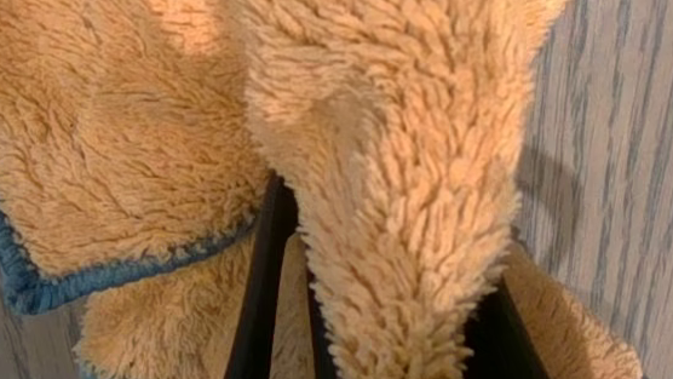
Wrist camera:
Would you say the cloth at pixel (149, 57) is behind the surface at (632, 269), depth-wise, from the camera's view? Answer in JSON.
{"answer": false}

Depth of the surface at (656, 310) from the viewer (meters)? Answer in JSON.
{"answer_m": 0.194}

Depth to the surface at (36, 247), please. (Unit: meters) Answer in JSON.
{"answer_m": 0.122}

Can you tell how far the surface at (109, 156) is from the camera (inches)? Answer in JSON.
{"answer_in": 4.7}

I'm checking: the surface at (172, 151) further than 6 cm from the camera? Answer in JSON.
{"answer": true}

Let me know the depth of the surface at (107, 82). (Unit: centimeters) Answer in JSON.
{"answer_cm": 11.7}

